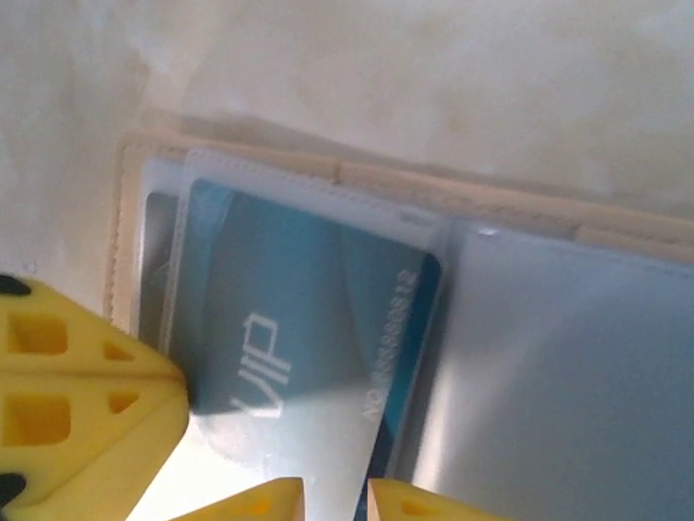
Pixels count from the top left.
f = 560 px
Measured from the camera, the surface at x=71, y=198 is 15.5 cm away.
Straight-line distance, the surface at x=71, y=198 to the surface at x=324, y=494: 10.8 cm.
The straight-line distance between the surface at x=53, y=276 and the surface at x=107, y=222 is 3.2 cm.
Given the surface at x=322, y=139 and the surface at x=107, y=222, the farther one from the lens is the surface at x=107, y=222.
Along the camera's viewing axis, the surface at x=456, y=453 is 9.6 cm out.
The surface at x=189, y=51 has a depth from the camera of 12.7 cm.
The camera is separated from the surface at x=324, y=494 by 10.6 cm.
